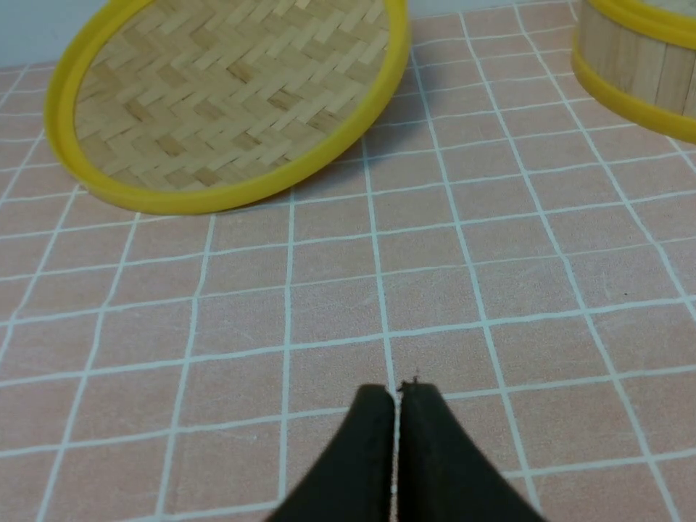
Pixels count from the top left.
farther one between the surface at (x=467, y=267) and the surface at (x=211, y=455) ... The surface at (x=467, y=267).
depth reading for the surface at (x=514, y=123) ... 43.9 centimetres.
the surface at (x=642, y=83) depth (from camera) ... 40.5 centimetres.
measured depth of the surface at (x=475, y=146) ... 42.5 centimetres.
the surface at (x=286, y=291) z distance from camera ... 34.2 centimetres.
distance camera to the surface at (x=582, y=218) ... 35.7 centimetres.
